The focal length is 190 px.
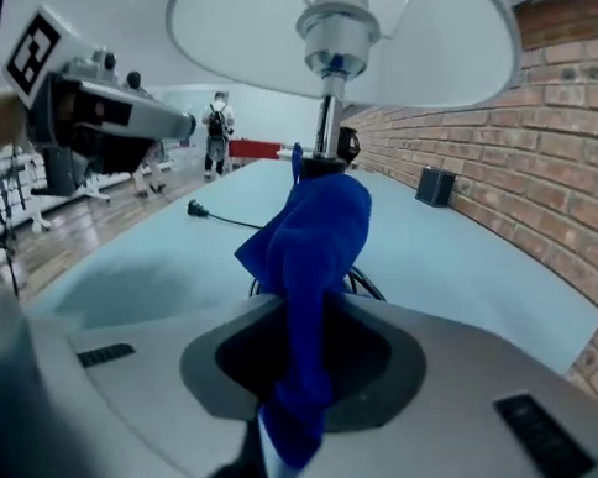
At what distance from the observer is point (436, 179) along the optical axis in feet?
1.64

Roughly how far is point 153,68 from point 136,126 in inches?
233.65

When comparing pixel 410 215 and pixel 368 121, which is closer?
pixel 410 215

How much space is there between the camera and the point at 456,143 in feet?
1.63

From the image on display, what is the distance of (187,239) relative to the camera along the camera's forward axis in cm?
25.6

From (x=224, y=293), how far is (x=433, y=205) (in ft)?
2.15

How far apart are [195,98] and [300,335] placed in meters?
5.83

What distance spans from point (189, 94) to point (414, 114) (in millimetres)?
5537

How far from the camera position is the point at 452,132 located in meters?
0.50

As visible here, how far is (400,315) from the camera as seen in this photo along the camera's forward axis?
79 mm

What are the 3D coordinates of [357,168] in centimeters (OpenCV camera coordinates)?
(59.0, -69.1, 171.8)

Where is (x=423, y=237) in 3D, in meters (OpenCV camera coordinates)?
(0.250, 0.005, 0.339)

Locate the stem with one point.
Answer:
(326, 127)

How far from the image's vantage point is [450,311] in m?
0.18

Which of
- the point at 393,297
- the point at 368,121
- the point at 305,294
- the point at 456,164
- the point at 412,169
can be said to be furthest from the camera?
the point at 368,121

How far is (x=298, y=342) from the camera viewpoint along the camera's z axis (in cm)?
10.1

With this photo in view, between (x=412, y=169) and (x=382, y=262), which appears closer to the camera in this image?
(x=382, y=262)

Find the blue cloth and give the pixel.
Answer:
[314,240]

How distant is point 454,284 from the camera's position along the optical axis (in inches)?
8.68
